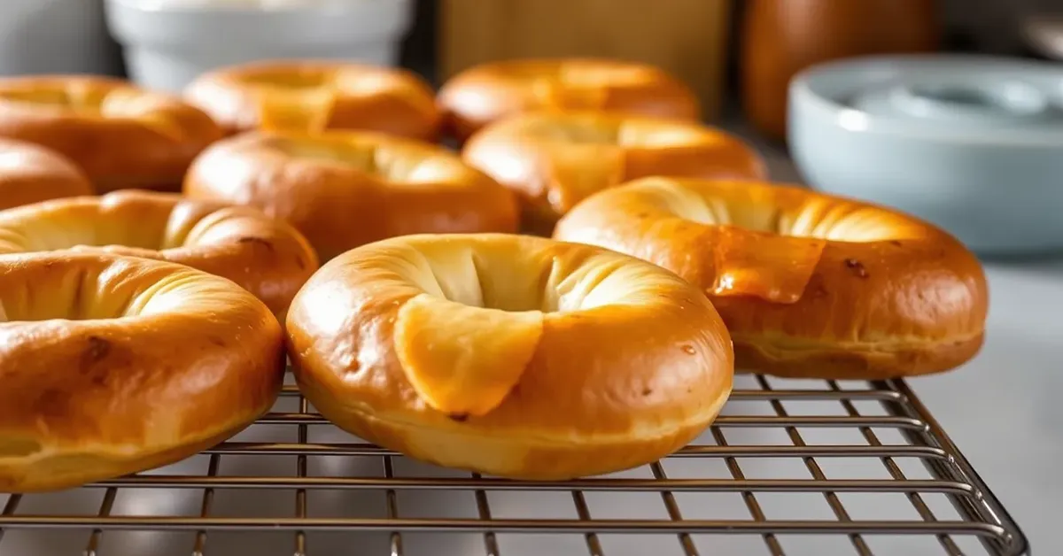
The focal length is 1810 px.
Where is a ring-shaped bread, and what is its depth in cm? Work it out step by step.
Pixel: (510, 355)
Edge pixels: (290, 333), (730, 374)
Size in pixels = sqrt((730 - 290)^2 + (374 - 333)^2) = 442 px
True size ≈ 10.3 cm
Depth = focal length * true size / size in pixels = 1810 * 10.3 / 442 = 42.2 cm
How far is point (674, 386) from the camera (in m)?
0.422
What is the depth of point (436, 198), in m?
0.557
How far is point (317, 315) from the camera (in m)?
0.438
